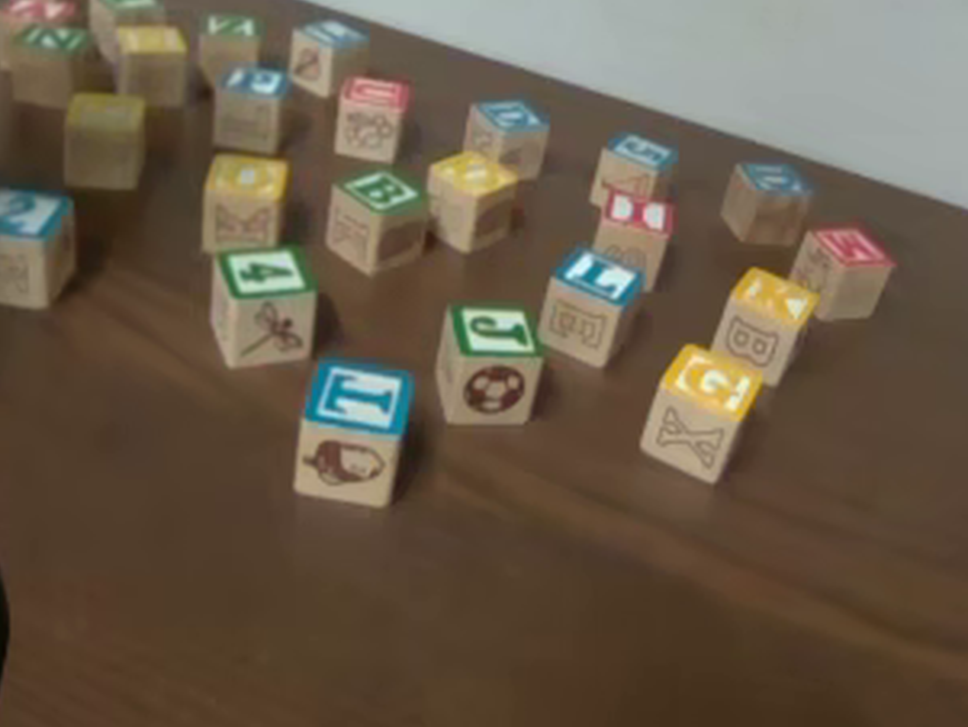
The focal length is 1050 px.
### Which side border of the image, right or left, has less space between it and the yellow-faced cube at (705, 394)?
Right.

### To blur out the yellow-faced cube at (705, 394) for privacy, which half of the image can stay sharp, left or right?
Left.

